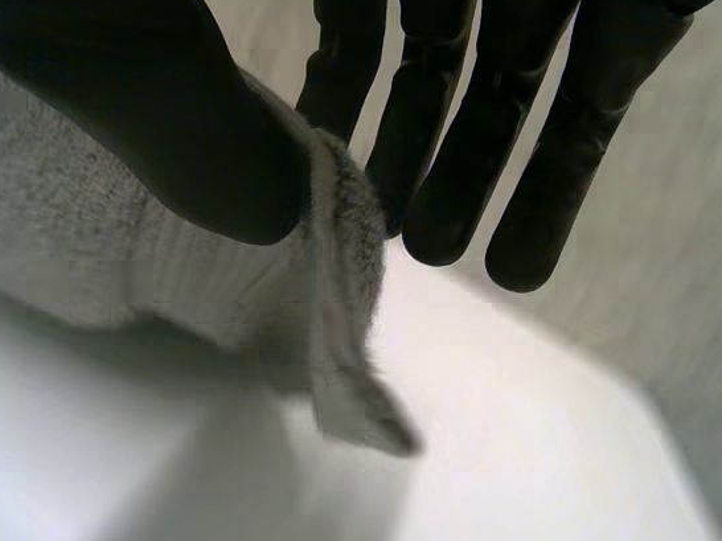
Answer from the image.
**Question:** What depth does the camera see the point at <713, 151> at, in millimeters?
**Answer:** 553

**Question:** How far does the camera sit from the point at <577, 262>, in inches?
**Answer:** 24.4

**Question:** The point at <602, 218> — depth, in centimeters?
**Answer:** 60.1

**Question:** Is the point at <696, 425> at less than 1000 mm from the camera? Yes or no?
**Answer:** Yes.

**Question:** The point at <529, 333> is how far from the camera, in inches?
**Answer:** 23.3

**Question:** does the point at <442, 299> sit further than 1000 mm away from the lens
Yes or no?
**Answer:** No.

